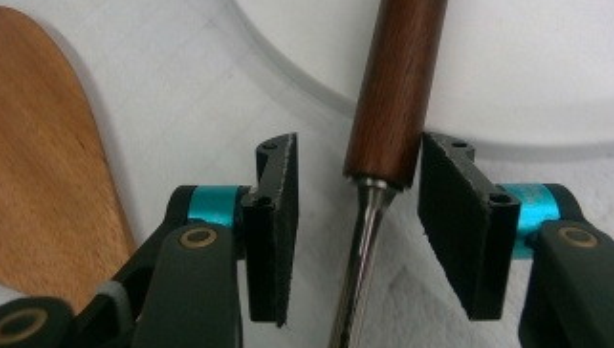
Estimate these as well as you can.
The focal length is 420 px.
The estimated depth of point (320, 299) from the camera is 5 inches.
Point (96, 129) lies at a distance from point (513, 129) of about 5 inches.
Of point (96, 129) and point (282, 190), the one farther from the camera is point (96, 129).
The depth at point (471, 56) is 4 inches.
The distance from the camera to point (513, 129) comes out to 4 inches.
